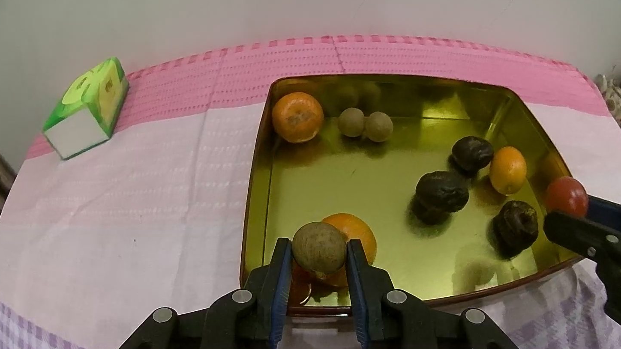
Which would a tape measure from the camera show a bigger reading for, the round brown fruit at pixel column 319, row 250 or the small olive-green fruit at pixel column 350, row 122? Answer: the small olive-green fruit
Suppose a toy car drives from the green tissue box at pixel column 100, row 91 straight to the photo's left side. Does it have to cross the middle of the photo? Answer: no
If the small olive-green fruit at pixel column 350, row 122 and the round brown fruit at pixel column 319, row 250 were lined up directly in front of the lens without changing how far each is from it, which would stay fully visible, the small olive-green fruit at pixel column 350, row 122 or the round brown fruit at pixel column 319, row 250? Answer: the round brown fruit
